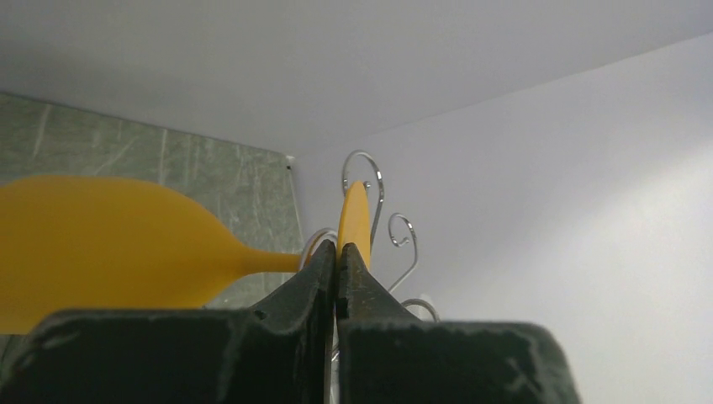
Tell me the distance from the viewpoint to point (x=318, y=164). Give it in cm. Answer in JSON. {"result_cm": 86.4}
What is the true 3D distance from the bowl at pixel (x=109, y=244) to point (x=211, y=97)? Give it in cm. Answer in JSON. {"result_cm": 36.6}
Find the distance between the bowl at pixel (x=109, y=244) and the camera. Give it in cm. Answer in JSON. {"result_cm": 14.7}
